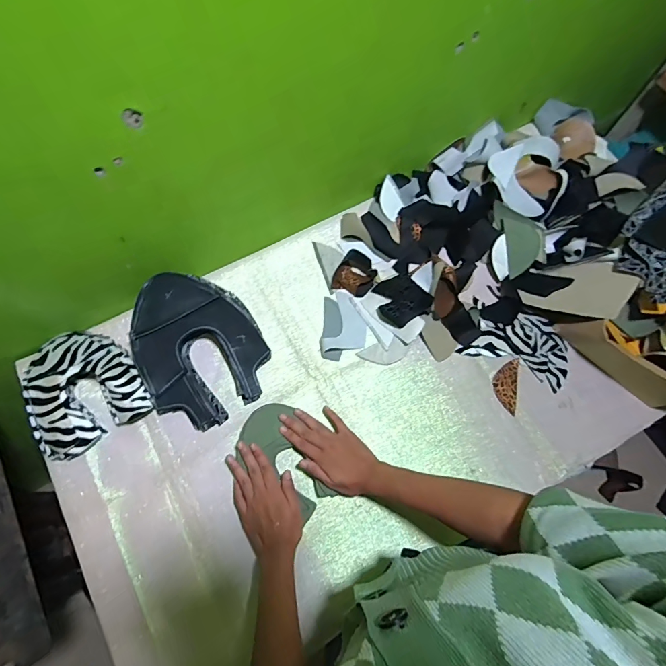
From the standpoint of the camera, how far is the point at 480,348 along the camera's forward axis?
0.711 m

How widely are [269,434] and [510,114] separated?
2.568 ft

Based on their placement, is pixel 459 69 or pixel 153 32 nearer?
pixel 153 32

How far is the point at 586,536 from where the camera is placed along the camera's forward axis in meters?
0.310

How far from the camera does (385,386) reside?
686 millimetres

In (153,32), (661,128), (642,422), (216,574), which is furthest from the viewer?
(661,128)

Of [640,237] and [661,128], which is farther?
[661,128]

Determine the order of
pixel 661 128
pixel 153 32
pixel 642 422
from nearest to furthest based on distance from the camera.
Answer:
pixel 153 32 < pixel 642 422 < pixel 661 128

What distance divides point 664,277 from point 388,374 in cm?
45.1

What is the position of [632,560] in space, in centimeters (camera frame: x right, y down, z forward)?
(18.8, 14.3, 25.3)

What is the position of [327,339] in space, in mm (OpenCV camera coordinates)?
(-9, 11, 693)

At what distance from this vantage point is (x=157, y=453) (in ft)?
2.123

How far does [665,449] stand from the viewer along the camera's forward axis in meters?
1.403

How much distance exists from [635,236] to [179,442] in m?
0.796

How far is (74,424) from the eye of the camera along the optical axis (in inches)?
23.52

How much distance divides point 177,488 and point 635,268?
804 mm

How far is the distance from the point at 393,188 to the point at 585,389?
50.1 centimetres

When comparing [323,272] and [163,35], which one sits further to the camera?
[323,272]

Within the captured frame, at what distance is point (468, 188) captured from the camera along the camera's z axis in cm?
78.3

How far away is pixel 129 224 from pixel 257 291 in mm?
242

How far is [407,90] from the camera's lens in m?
0.647

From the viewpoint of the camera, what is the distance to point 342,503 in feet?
2.082

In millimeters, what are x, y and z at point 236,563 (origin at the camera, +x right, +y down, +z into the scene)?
(-143, 341, 597)
